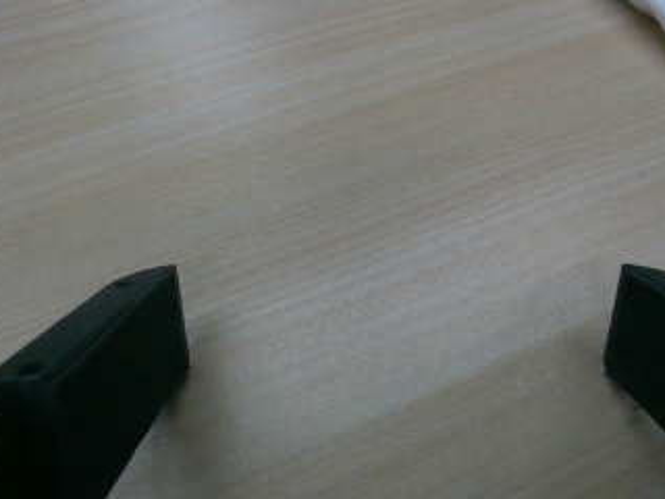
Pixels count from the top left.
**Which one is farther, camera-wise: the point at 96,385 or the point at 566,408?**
the point at 566,408

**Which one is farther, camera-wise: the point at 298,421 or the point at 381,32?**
the point at 381,32

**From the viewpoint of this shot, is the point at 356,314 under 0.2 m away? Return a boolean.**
true

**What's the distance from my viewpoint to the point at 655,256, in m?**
0.11 m

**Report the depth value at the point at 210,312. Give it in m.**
0.11 m

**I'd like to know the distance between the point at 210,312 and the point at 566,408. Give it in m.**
0.08 m

